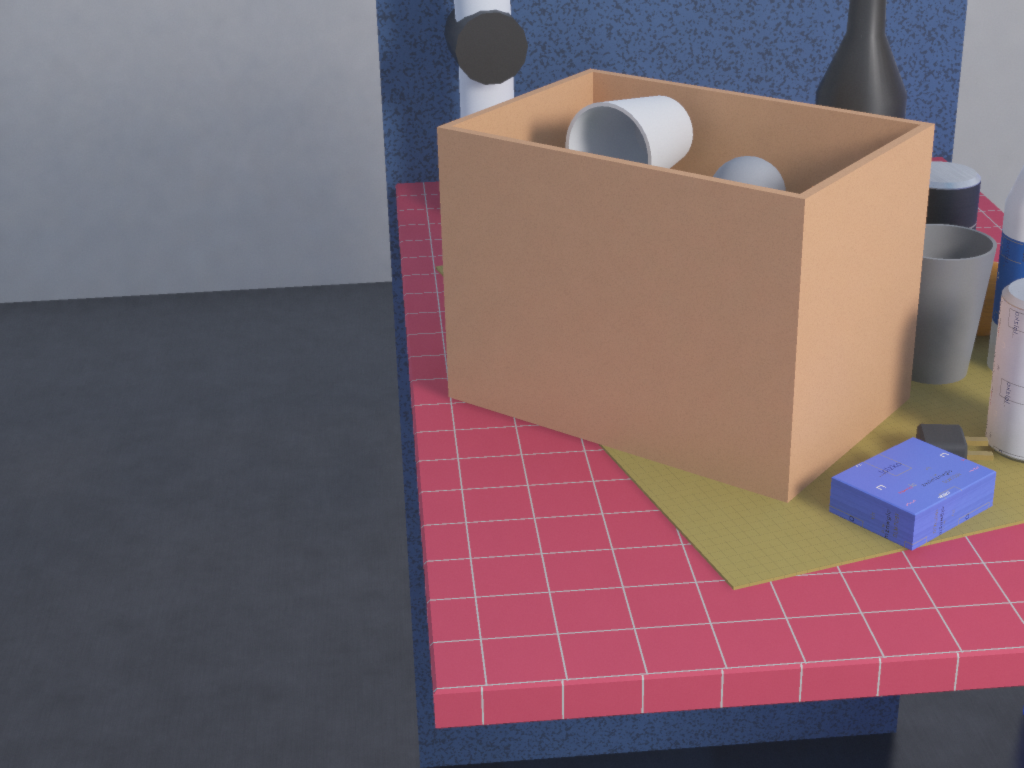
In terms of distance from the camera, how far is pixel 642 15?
1724 millimetres

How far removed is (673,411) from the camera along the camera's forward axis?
114.9 cm

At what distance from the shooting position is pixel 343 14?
342.2 cm

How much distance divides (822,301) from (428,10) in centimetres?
76.5

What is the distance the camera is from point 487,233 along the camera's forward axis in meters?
1.195

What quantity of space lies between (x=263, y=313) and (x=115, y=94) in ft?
1.835

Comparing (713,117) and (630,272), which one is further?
(713,117)

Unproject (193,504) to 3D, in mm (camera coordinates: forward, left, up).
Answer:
(2769, 545, -206)

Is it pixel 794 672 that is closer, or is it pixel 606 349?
pixel 794 672

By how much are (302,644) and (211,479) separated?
560mm

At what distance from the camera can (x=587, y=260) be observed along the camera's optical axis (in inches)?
45.16

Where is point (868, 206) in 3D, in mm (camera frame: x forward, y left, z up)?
(1106, -244, 121)

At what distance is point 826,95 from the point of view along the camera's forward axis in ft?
4.450

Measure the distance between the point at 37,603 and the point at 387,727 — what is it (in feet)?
2.136

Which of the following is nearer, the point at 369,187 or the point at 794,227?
the point at 794,227

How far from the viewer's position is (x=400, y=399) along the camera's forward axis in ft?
6.204

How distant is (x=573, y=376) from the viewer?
1.194 meters

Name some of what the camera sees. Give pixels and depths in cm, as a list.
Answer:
- cup [624,136]: 128.0 cm
